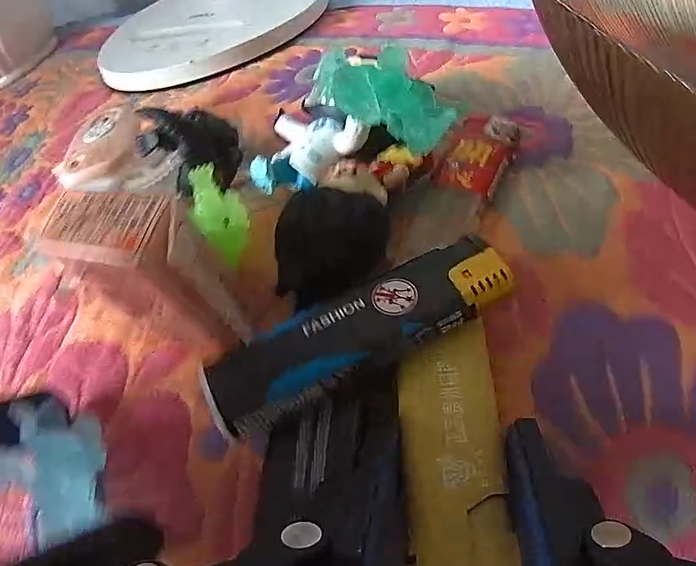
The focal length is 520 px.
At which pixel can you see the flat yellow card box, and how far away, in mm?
(455,465), 110 mm

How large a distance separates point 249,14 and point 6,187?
0.173 metres

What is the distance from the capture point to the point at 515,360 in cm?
13.4

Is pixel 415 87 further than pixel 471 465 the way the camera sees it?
Yes

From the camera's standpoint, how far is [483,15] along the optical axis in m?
0.266

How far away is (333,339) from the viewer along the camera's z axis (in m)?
0.125

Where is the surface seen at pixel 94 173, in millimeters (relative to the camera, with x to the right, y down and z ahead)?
(-101, -43, 187)

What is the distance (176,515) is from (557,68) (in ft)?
0.793

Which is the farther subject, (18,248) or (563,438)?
(18,248)

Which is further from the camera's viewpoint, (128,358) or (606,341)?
(128,358)

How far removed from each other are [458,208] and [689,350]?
0.084 m

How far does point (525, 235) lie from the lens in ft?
0.529

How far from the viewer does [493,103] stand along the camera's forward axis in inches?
8.37

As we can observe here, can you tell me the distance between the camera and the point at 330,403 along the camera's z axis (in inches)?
4.89

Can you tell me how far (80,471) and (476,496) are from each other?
0.346ft

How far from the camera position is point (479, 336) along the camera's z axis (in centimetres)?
13.0

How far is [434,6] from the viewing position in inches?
11.07

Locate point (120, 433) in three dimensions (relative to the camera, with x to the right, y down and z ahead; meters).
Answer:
(-0.069, 0.043, 0.141)
